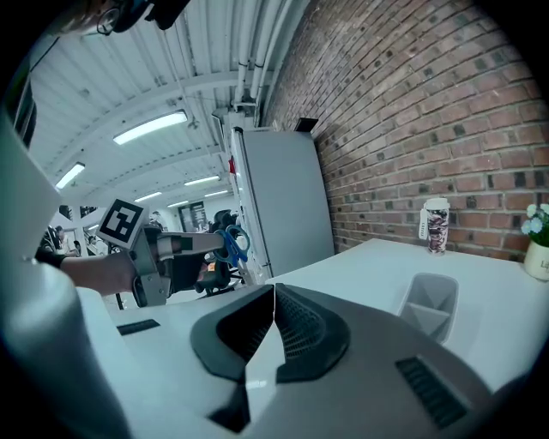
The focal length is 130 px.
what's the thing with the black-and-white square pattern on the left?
a fiducial marker tag
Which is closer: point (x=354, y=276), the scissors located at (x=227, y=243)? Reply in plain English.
Between point (x=354, y=276) and the scissors located at (x=227, y=243), the lens is nearest to the scissors located at (x=227, y=243).
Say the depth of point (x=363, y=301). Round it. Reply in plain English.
Along the camera's viewing axis, point (x=363, y=301) is 24 cm out.
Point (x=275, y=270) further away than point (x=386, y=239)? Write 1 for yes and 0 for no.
1
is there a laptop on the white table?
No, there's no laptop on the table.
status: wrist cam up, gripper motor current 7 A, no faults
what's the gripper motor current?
7 A
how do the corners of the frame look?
dark, with fisheye vignetting
